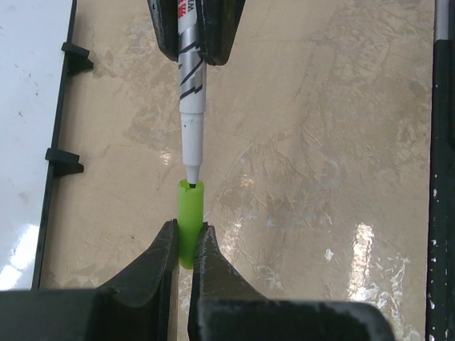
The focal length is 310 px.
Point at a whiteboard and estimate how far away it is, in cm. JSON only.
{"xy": [6, 33], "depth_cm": 35.7}
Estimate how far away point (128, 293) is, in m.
0.073
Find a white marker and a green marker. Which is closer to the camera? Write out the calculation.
White marker: pixel (191, 65), depth: about 10.7 cm
Green marker: pixel (190, 207), depth: about 13.1 cm
Depths: 10.7 < 13.1
Closer to the camera: white marker
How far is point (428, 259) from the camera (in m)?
0.238
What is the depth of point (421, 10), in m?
0.346
